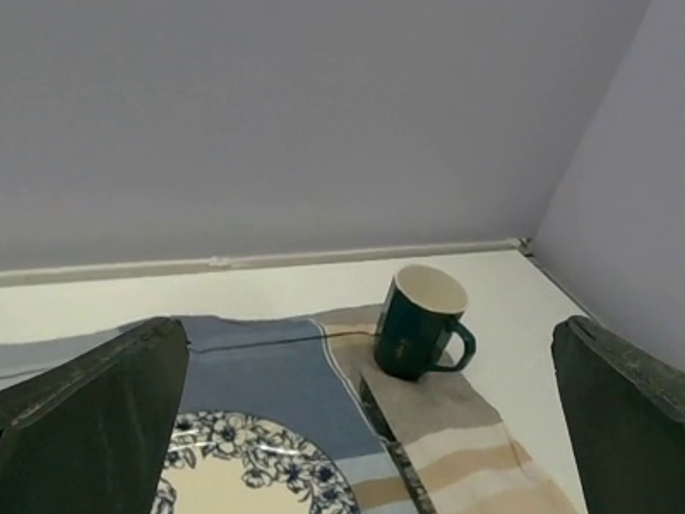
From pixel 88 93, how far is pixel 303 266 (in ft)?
1.101

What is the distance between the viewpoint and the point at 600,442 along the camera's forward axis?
116mm

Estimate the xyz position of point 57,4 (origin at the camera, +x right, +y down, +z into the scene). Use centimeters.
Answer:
(-24.5, -21.8, 59.4)

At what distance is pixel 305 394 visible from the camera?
66.8cm

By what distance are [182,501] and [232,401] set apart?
0.383 ft

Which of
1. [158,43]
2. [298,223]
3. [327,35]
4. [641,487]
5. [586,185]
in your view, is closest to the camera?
[641,487]

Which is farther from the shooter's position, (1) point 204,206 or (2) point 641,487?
(1) point 204,206

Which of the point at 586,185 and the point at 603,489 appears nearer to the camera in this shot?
the point at 603,489

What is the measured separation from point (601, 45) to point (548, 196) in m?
0.258

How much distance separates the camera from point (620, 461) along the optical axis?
106mm

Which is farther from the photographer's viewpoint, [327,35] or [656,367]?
[327,35]

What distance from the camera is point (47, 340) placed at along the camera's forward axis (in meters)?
0.648

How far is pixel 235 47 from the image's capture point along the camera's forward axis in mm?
688

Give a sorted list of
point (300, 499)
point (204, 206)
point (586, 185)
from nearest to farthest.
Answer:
point (300, 499)
point (204, 206)
point (586, 185)

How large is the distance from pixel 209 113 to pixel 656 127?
2.022 ft

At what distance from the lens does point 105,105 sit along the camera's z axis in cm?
66.7

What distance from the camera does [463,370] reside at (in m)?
0.774

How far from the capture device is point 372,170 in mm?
874

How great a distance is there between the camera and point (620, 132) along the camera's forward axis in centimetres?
96.4

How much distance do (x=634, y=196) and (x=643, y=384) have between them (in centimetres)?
94.3

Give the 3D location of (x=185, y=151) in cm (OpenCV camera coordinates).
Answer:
(-16.8, -11.4, 73.7)

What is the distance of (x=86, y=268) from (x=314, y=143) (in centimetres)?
29.2

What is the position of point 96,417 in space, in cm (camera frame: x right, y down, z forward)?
(-3.9, 2.6, 11.0)
